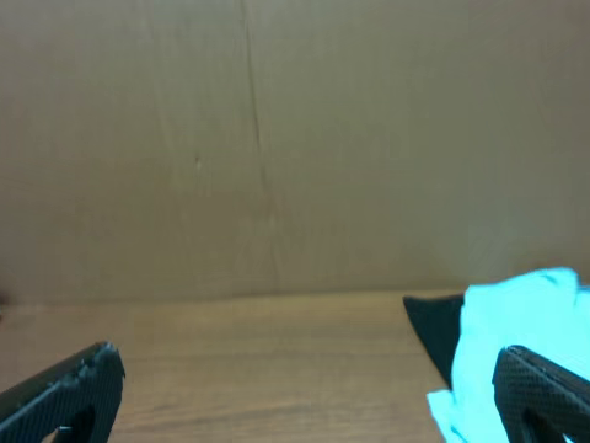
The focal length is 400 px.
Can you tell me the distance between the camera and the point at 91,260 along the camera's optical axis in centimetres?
71.3

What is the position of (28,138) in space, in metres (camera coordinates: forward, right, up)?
(0.635, -0.419, 0.131)

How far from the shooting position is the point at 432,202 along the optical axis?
63.1cm

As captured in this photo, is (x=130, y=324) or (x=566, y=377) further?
(x=130, y=324)

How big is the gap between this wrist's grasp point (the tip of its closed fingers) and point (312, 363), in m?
0.458

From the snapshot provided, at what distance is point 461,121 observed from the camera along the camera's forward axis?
22.93 inches

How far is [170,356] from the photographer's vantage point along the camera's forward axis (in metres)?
0.572

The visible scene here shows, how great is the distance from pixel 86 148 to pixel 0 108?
0.138m

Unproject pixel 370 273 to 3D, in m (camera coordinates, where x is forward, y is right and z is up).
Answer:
(0.684, 0.131, -0.090)

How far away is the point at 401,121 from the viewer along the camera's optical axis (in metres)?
0.589

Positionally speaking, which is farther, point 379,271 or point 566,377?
point 379,271

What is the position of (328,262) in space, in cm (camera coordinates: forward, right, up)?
(68.3, 5.8, -7.0)

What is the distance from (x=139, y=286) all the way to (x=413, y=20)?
62.0 cm

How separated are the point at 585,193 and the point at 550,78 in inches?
7.67

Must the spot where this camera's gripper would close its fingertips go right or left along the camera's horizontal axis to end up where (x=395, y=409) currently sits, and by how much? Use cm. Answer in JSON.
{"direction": "right", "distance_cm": 10.8}

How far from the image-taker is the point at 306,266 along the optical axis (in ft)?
2.259

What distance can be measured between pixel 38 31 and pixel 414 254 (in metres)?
0.660

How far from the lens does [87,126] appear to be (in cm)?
62.1

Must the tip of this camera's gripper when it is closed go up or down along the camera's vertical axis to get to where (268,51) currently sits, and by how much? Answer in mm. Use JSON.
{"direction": "up", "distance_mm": 276}

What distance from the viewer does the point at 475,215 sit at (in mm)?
634

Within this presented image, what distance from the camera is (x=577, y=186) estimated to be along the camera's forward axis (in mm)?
606

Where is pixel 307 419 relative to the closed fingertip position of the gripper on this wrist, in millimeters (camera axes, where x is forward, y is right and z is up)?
(342, 12, -182)

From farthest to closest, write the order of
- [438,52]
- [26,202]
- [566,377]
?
1. [26,202]
2. [438,52]
3. [566,377]

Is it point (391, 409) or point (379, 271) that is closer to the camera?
point (391, 409)

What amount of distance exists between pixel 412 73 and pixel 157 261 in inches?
20.27

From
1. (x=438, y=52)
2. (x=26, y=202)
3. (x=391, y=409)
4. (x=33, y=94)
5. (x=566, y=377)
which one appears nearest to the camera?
(x=566, y=377)

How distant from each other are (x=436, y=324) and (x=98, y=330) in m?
0.532
